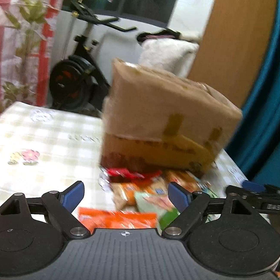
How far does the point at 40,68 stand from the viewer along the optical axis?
0.744 metres

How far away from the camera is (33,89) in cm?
77.2

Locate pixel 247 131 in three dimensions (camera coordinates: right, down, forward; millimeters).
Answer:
(518, -44, 625)

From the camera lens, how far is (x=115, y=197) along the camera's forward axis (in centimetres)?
26.3

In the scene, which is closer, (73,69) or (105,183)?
(105,183)

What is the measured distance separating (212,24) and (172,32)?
30.7 cm

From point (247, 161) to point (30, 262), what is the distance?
82.8 centimetres

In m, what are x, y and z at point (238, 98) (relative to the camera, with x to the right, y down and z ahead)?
(0.455, -0.190, 0.602)

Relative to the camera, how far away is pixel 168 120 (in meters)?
0.275

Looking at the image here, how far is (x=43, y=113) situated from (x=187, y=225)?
481mm

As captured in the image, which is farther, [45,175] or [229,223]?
[45,175]

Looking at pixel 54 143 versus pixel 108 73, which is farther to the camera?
pixel 108 73

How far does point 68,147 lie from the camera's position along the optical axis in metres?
0.330

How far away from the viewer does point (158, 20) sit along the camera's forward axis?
1.013 meters

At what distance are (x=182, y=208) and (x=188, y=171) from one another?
25.3 centimetres

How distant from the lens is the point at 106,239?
0.051m

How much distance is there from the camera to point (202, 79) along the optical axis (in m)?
0.619
